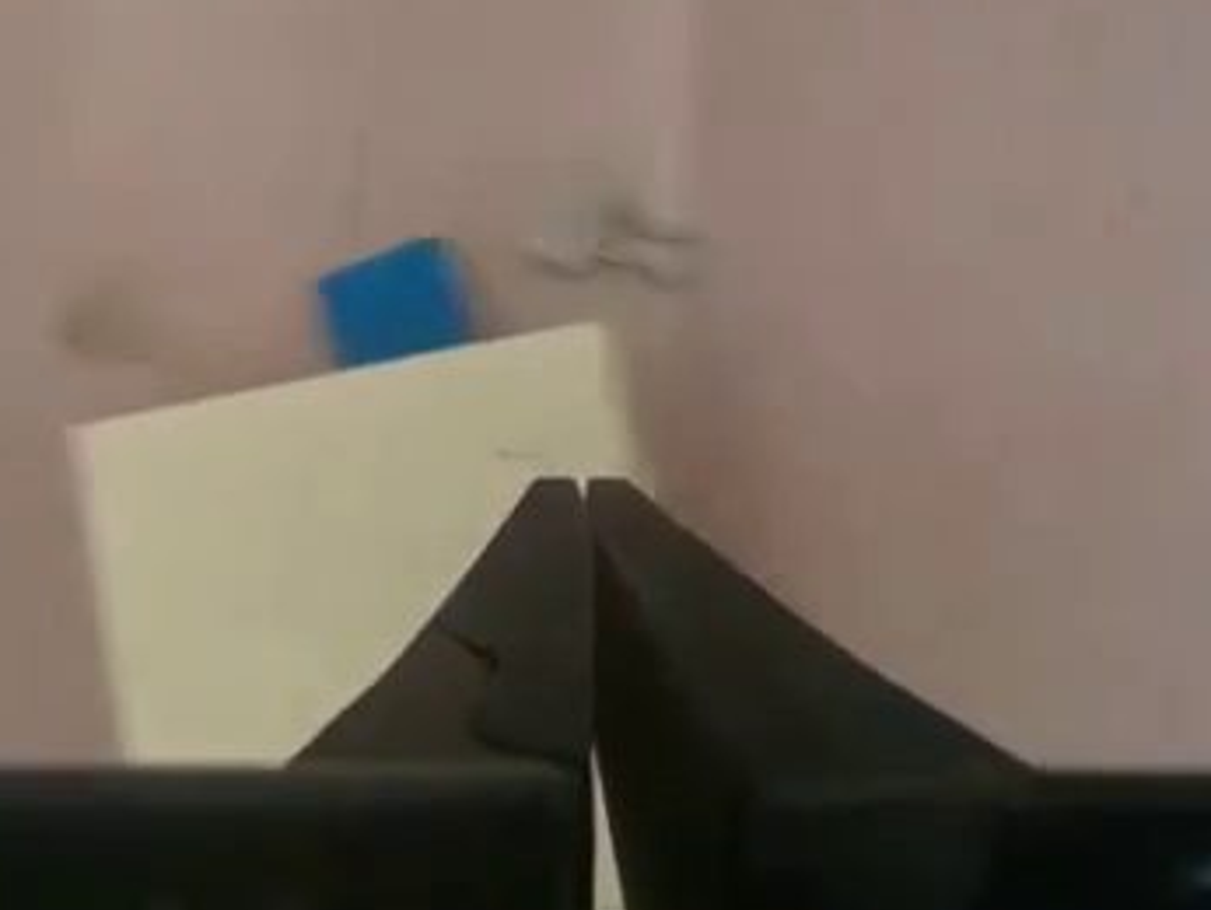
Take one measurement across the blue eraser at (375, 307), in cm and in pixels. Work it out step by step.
Real size: about 2.1 cm
Edge pixels: (323, 321), (459, 287)
Size in pixels = sqrt((459 - 323)^2 + (321 - 287)^2) = 140 px
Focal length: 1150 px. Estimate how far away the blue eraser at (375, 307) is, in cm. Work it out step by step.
Depth = focal length * real size / size in pixels = 1150 * 2.1 / 140 = 17.2 cm
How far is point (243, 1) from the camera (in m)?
0.17
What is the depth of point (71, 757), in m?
0.18
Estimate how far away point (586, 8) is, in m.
0.17
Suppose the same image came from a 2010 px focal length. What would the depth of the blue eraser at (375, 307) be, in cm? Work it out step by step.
Depth = focal length * real size / size in pixels = 2010 * 2.1 / 140 = 30.1 cm
